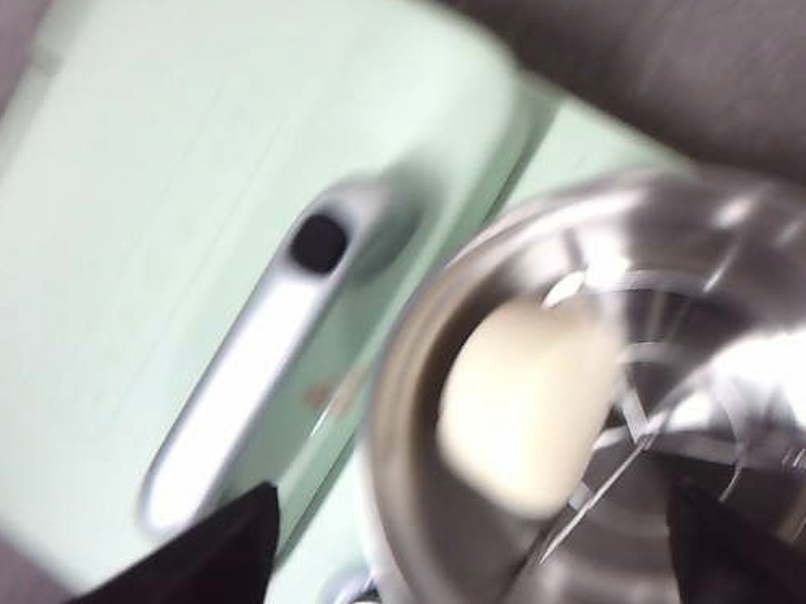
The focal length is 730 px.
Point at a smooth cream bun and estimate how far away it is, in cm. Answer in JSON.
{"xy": [525, 406], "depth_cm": 20.3}
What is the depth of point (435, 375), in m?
0.205
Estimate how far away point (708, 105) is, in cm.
31.2
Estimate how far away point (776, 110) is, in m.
0.307
